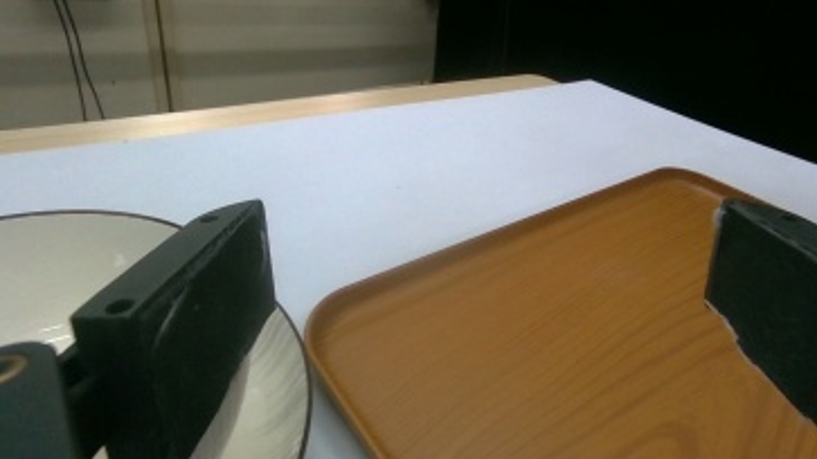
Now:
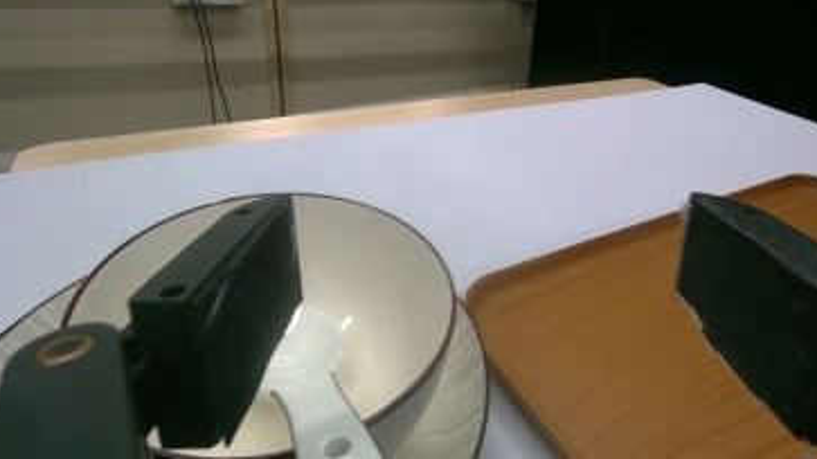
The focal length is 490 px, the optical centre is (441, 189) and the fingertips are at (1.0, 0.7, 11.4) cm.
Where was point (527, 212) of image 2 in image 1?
[400, 215]
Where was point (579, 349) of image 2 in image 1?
[435, 366]
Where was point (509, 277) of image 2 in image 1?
[367, 290]
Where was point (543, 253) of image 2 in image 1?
[411, 259]
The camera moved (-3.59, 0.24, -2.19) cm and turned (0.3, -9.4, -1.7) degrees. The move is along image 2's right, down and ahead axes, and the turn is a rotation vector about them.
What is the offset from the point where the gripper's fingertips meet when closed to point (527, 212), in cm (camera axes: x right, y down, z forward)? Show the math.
Same point in image 1: (400, 215)
Lens distortion: small
Corrected for the turn = (400, 215) rotated by (-0.3, 9.4, 1.7) degrees = (480, 218)
Shift in x = 480 − 527 = -47 px
Pixels from centre = 480 − 441 = 39 px
Depth = (focal length × move right − pixels from centre × move ahead) / shift = (490 × (-3.59) − 39 × (-2.19)) / (-47) = (-1759.1 − (-85.41)) / (-47) = -1673.69 / (-47) = 35.6 cm
Right of the camera = (x − centre x) × depth / focal length = (527 − 441) × 35.6 / 490 = 6.2 cm
Down from the camera = (y − centre y) × depth / focal length = (212 − 189) × 35.6 / 490 = 1.7 cm
Offset = (right, down, depth) − fingertips = (6.2, 1.7, 35.6) − (1.0, 0.7, 11.4) = (5.2, 1.0, 24.2) cm
Between the fingers? no
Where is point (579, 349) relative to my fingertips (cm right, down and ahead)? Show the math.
Same point in image 1: (435, 366)
Lens distortion: small
Corrected for the turn = (435, 366) rotated by (-0.3, 9.4, 1.7) degrees = (511, 372)
Shift in x = 511 − 579 = -68 px
Pixels from centre = 511 − 441 = 70 px
Depth = (focal length × move right − pixels from centre × move ahead) / shift = (490 × (-3.59) − 70 × (-2.19)) / (-68) = (-1759.1 − (-153.3)) / (-68) = -1605.8 / (-68) = 23.6 cm
Right of the camera = (x − centre x) × depth / focal length = (579 − 441) × 23.6 / 490 = 6.6 cm
Down from the camera = (y − centre y) × depth / focal length = (349 − 189) × 23.6 / 490 = 7.7 cm
Offset = (right, down, depth) − fingertips = (6.6, 7.7, 23.6) − (1.0, 0.7, 11.4) = (5.6, 7.0, 12.2) cm
Between the fingers? no
